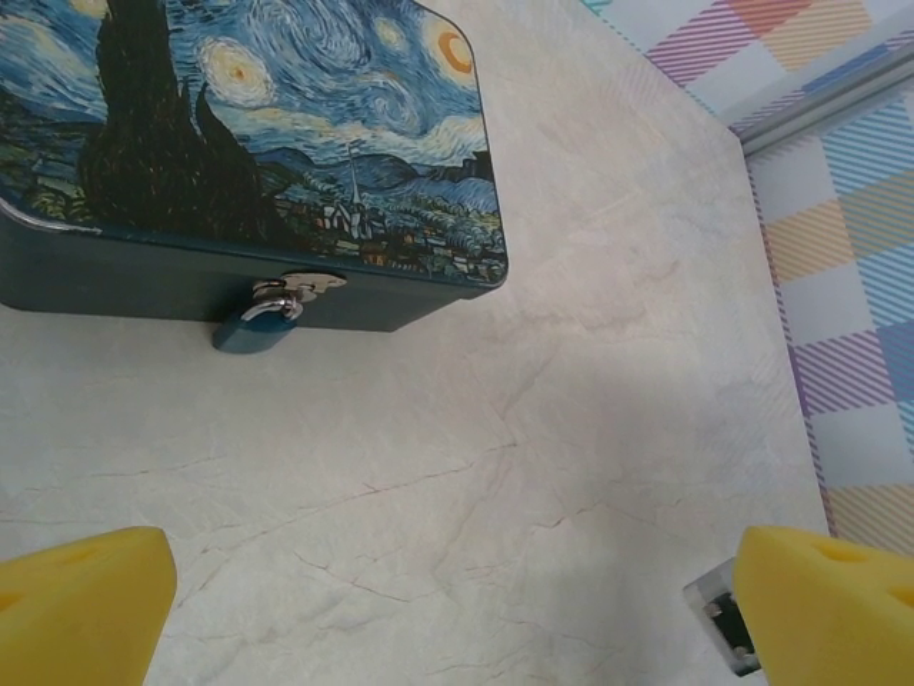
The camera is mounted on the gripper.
### Estimate the distance from the fingertips to the padlock. Measure in mm. Reply in plain English.
Distance from the claw tips to the padlock is estimated at 142 mm.

